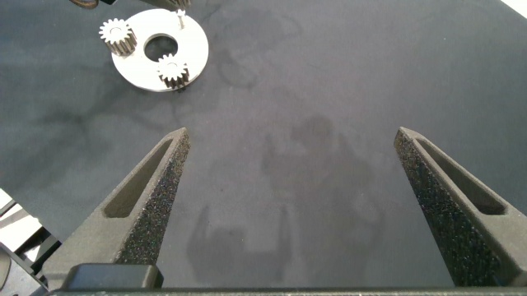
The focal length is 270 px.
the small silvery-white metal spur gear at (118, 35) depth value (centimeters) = 36.8
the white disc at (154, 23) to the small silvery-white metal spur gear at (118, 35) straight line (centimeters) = 6.2
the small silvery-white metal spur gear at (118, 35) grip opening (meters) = 0.041
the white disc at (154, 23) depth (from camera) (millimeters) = 406
